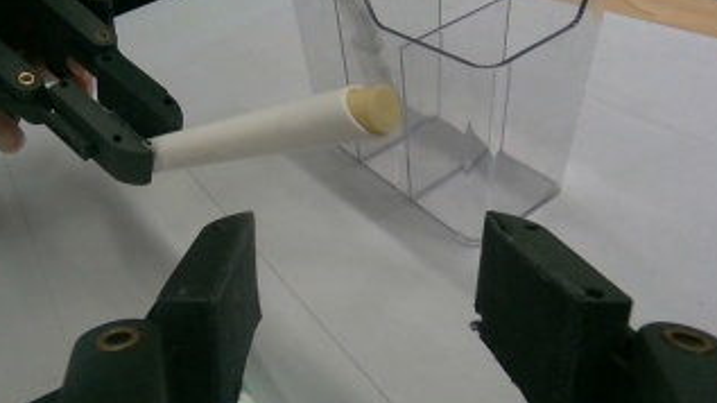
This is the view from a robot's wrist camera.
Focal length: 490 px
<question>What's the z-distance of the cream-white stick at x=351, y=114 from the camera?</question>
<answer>about 11.2 centimeters</answer>
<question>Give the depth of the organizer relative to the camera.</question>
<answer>about 19.5 centimeters</answer>
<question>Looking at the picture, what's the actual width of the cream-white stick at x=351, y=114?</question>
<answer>about 1.1 centimeters</answer>
